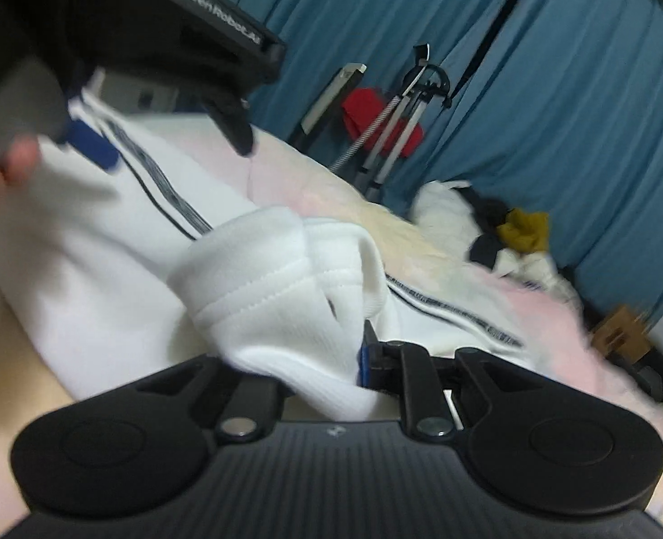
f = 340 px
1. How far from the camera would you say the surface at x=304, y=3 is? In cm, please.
143.5 cm
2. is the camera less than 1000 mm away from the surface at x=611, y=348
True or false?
false
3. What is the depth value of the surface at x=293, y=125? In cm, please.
170.9 cm
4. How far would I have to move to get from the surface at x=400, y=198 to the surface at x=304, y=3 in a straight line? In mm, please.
1239 mm
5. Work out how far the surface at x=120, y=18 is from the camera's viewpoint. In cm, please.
10.0 cm
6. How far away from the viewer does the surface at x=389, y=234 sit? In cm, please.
54.5 cm
